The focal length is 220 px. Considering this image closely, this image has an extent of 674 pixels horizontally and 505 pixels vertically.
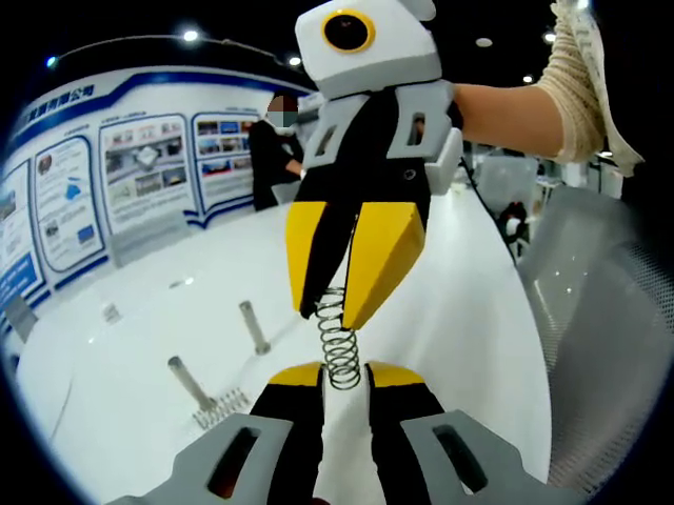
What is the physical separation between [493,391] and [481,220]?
23.50 inches

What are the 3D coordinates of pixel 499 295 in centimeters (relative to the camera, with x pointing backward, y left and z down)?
(-23.7, -20.7, 4.9)

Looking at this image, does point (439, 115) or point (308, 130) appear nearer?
point (439, 115)

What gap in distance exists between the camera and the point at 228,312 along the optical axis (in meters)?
0.28

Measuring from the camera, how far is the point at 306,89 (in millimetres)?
2922

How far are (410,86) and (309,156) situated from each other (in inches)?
2.78

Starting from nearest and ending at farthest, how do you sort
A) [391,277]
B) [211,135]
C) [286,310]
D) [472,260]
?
1. [391,277]
2. [286,310]
3. [472,260]
4. [211,135]

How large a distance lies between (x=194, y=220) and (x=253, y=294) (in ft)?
6.85

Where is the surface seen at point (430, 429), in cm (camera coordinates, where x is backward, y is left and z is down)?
(-4.8, -2.7, 5.2)

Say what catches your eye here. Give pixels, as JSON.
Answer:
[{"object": "small steel spring", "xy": [339, 347]}]

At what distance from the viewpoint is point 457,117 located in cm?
9.2

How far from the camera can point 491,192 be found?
1.07m

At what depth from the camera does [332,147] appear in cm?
10.3

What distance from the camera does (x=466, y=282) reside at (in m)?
0.28

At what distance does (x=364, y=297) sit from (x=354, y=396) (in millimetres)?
122

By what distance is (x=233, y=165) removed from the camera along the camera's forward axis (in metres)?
2.17

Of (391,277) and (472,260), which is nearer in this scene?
(391,277)

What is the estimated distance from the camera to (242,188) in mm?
2343
